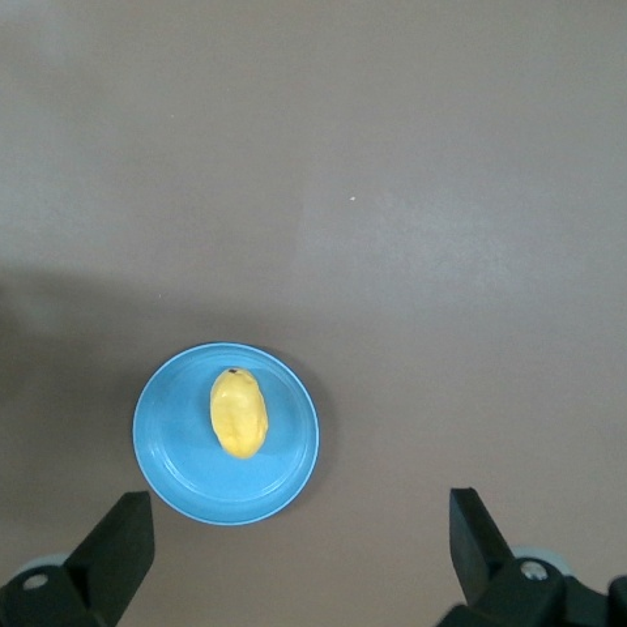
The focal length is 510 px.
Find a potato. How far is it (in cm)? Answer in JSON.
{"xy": [238, 413], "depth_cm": 48.5}
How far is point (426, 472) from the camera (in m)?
0.55
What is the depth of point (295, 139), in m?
0.53
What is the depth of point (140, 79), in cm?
52.7
